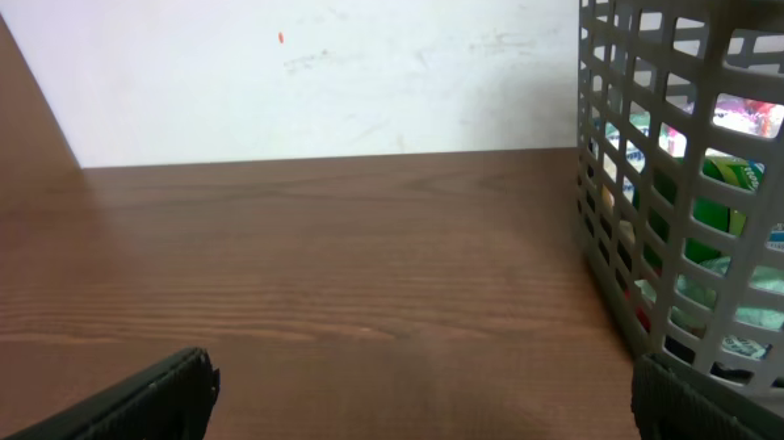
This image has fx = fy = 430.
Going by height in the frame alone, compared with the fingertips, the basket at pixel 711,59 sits higher.
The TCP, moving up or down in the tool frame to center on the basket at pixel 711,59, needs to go 58 mm up.
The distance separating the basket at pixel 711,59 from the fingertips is 156 mm.
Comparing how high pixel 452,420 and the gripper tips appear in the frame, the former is lower.
